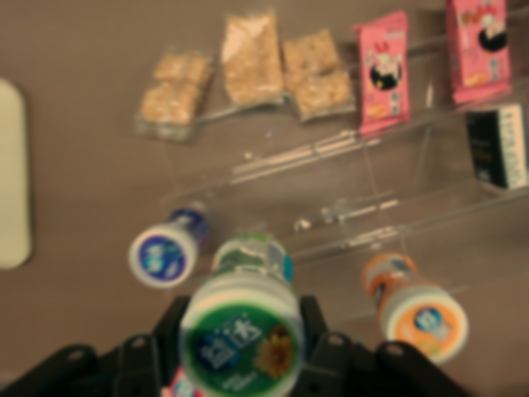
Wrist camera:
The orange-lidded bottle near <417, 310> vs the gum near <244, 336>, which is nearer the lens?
The gum.
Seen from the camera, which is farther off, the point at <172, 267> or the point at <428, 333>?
The point at <172, 267>.
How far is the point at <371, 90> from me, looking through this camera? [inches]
13.6 inches.
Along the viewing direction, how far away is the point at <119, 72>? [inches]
16.4 inches.
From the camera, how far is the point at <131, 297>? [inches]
18.7 inches.
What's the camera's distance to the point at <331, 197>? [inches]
17.1 inches.
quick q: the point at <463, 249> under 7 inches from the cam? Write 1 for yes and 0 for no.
0
